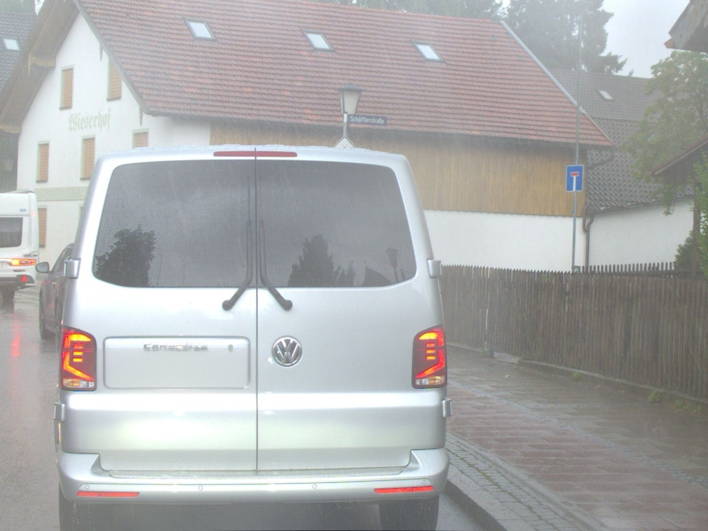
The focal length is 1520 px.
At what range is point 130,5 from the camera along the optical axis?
147 feet

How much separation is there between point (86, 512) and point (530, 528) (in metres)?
1.92

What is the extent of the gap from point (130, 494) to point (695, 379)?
299 inches

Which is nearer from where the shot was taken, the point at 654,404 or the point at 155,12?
the point at 654,404

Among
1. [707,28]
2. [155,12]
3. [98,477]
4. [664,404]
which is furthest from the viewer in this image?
[155,12]

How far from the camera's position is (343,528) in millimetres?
6644

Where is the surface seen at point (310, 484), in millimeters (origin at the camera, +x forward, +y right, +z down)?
(6633, -192, 951)

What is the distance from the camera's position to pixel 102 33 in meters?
46.4

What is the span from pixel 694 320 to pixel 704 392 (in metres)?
0.63

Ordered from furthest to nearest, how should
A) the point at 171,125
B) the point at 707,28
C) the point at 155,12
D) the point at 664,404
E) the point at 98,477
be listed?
the point at 155,12 > the point at 171,125 > the point at 707,28 > the point at 664,404 > the point at 98,477

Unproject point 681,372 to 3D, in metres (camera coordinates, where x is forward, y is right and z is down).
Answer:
(13.34, 2.87, 0.93)

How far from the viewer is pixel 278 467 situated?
662 centimetres

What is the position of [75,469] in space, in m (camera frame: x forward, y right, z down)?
(6.53, -1.20, 0.87)

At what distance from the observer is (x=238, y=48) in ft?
146

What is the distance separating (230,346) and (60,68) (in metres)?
43.8

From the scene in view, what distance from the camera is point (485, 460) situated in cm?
664

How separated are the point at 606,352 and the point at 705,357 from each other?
216 cm

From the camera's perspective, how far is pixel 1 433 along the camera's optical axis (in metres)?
6.53

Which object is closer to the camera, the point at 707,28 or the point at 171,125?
the point at 707,28

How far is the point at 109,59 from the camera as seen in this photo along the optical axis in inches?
1803

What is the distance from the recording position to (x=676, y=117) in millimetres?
37366

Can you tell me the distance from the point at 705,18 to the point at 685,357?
5.75 meters

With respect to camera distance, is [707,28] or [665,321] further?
[707,28]
